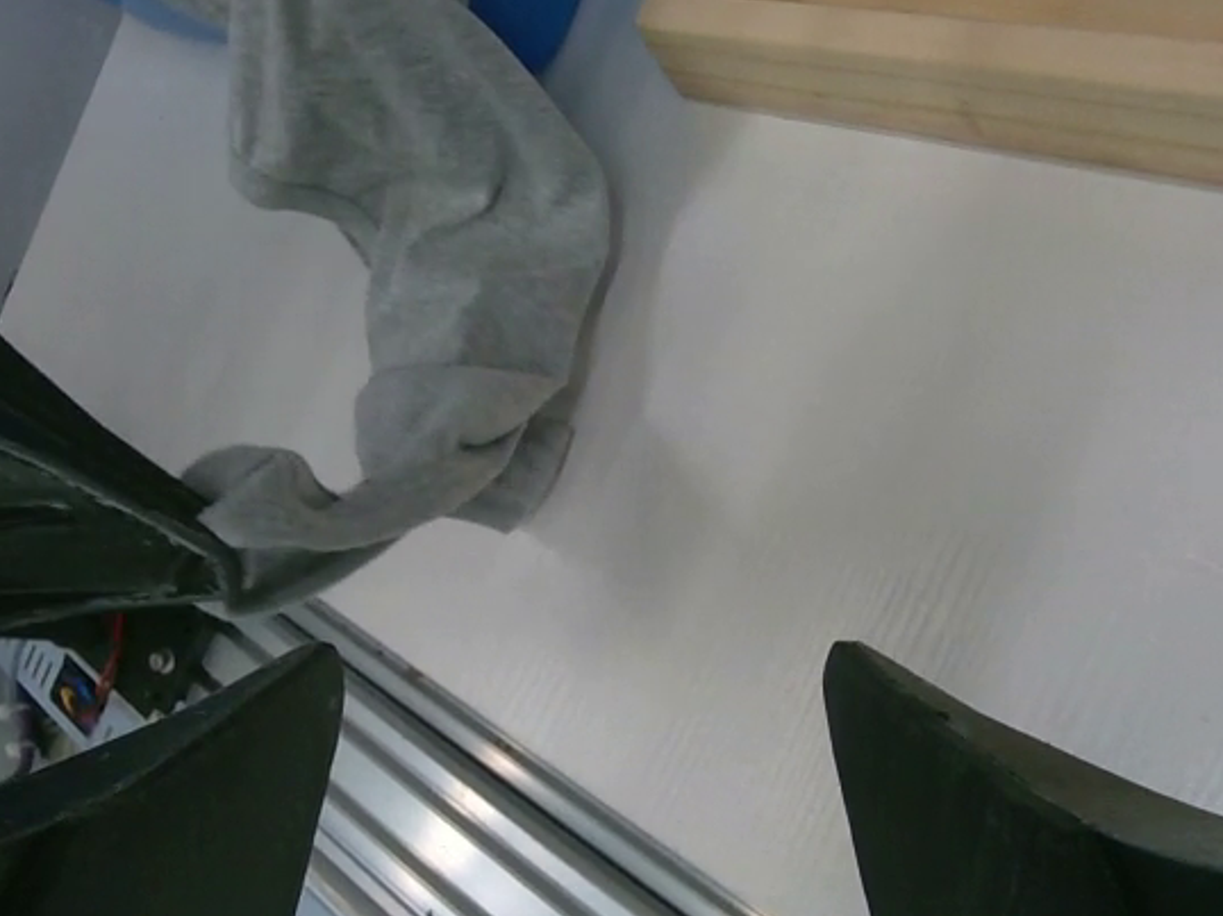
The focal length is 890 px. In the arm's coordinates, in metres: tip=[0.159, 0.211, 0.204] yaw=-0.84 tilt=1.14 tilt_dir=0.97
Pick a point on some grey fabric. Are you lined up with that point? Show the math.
Grey fabric: pixel (389, 121)
Where the gripper would land if it went straight down: (841, 697)
Gap right in the image ≈ -0.135 m
Gap up in the image ≈ 0.212 m
Image right, in the arm's axes = (cos(yaw), sin(yaw)) = (cos(-0.84), sin(-0.84)) = (0.667, -0.745)
Image up, in the arm's axes = (-sin(yaw), cos(yaw)) = (0.745, 0.667)
Move = gap right × image right + gap up × image up = -0.135 × (0.667, -0.745) + 0.212 × (0.745, 0.667) = (0.068, 0.242) m
Target = tip + move = (0.159, 0.211) + (0.068, 0.242) = (0.227, 0.453) m
Distance to move = √(0.068² + 0.242²) = 0.251 m
Lined up (within 0.02 m)? 0.251 ≥ 0.02, so no
